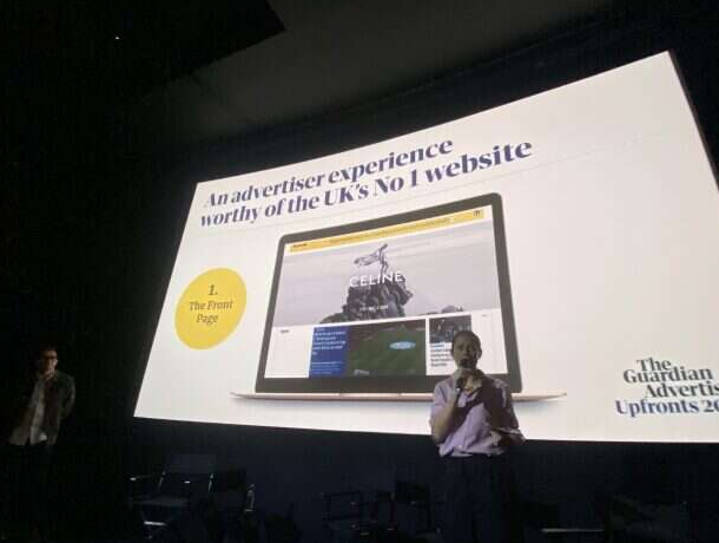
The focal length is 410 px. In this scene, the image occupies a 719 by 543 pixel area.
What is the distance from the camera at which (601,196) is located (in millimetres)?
2078

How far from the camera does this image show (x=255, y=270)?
314cm

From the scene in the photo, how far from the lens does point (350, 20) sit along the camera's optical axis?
299 centimetres

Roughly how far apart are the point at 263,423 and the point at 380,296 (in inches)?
42.5

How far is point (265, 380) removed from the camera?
8.70ft

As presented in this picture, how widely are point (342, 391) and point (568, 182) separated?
1.72 metres

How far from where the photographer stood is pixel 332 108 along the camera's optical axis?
12.5 ft

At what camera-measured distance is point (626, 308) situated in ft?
6.02

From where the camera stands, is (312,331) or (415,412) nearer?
(415,412)

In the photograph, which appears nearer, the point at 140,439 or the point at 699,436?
the point at 699,436

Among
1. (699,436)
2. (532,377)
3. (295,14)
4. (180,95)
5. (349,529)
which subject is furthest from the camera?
(180,95)

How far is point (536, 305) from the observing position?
80.8 inches

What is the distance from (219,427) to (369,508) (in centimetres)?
145

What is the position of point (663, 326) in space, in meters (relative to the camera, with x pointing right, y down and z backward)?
(1.36, 0.25, -1.73)

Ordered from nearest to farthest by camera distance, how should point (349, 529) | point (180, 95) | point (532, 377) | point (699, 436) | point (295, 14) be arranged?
point (699, 436) < point (532, 377) < point (349, 529) < point (295, 14) < point (180, 95)

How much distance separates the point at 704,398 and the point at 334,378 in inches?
70.4

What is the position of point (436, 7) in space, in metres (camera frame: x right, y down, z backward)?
(0.53, -1.77, -2.85)

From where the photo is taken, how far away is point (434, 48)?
10.3ft

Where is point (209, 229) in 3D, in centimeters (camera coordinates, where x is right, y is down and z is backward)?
(-124, -34, -360)

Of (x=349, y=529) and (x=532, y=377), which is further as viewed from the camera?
(x=349, y=529)

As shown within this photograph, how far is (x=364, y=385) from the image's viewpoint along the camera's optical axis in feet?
7.64

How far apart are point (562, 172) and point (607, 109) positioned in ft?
1.45

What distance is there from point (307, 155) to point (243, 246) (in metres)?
1.12
